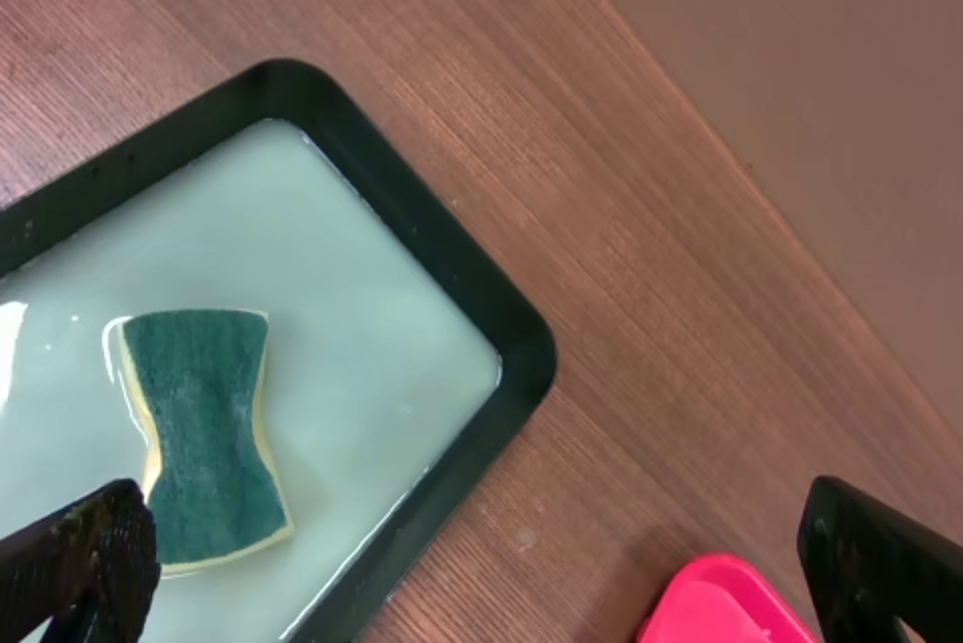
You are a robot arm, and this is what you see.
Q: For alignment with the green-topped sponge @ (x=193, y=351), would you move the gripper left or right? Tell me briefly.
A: From what I can see, left.
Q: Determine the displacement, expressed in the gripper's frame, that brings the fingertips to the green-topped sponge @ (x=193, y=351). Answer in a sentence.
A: You'd move 4.0 inches left, 2.0 inches down and 5.0 inches forward.
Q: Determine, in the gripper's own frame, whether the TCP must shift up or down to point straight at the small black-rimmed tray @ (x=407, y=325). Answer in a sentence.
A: Go down.
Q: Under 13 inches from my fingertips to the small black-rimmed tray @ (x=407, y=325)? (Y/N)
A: Y
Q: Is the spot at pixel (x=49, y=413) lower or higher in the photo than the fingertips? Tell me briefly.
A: The spot at pixel (x=49, y=413) is higher in the photo.
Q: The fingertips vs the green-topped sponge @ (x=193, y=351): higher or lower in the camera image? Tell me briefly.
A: The fingertips are lower in the camera image.
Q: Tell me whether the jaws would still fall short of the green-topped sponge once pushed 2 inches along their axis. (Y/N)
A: Y
